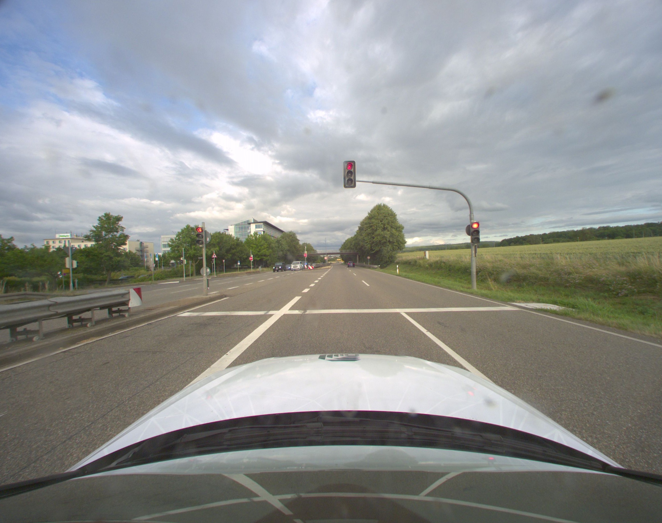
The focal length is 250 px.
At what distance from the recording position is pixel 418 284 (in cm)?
1547

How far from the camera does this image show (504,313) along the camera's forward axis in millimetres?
6930

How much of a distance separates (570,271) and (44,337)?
696 inches

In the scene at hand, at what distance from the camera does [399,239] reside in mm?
48868

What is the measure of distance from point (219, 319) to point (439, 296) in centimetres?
825

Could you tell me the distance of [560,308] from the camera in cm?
684

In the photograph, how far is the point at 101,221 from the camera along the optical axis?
143ft

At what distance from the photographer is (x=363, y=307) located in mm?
8003

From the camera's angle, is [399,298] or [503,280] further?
[503,280]

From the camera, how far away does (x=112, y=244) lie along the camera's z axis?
1864 inches

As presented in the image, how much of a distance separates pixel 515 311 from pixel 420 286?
23.3 feet

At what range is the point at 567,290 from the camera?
10.5m

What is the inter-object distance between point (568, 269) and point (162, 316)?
16.2 metres

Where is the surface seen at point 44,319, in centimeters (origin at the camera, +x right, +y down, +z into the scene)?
(-574, 116, 488)

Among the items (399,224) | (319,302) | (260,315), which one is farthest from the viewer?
(399,224)

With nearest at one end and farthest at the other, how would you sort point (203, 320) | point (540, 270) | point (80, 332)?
1. point (80, 332)
2. point (203, 320)
3. point (540, 270)

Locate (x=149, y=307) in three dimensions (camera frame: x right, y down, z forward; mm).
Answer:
(-6529, 1631, 8690)

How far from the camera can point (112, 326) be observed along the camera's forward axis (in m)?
6.33

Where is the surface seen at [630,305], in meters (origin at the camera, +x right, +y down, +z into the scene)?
(9.38, 1.42, 7.87)

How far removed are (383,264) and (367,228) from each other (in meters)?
7.96

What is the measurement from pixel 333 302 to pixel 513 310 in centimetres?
566

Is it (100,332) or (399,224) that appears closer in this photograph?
(100,332)

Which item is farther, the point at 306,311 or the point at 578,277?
the point at 578,277
